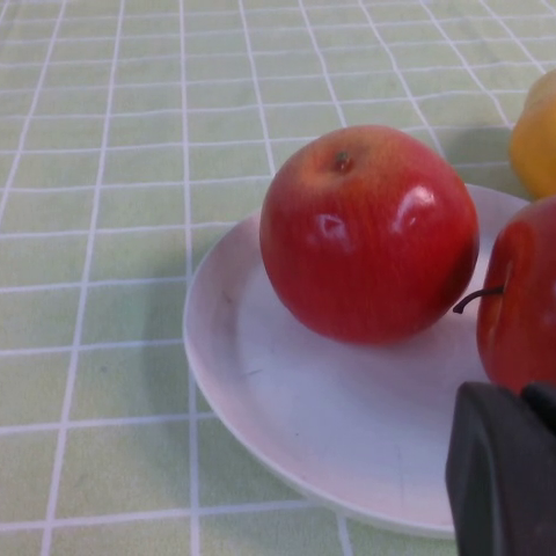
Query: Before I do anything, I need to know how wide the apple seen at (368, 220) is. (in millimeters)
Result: 76 mm
